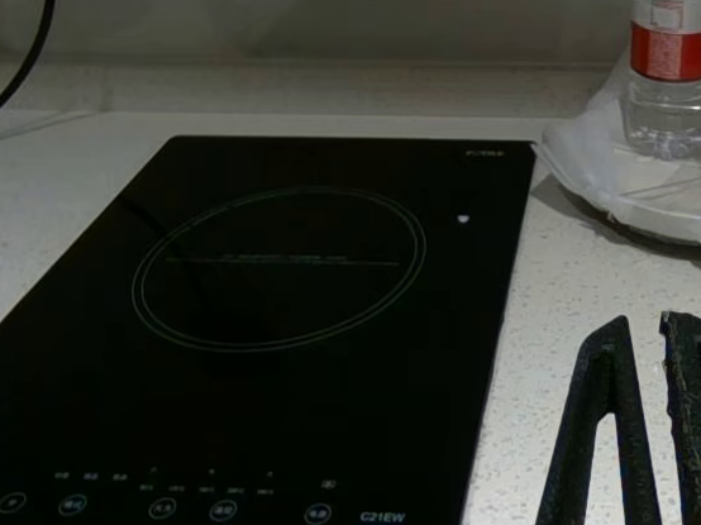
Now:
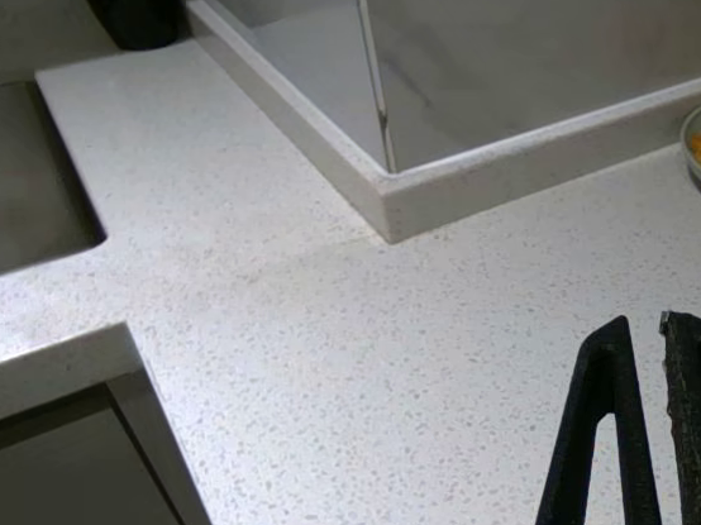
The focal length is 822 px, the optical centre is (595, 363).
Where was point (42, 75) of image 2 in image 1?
out of view
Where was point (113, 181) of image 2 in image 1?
out of view
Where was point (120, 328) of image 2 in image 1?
out of view
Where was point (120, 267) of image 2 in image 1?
out of view
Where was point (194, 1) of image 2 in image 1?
out of view
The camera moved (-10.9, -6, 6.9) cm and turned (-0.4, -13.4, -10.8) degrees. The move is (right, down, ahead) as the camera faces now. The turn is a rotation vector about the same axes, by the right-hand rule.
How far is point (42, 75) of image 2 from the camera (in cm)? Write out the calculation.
Same point in image 1: out of view, so can't triangulate
Depth ≈ 82.2 cm
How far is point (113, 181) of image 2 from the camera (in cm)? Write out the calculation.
Same point in image 1: out of view, so can't triangulate
Depth ≈ 66.0 cm
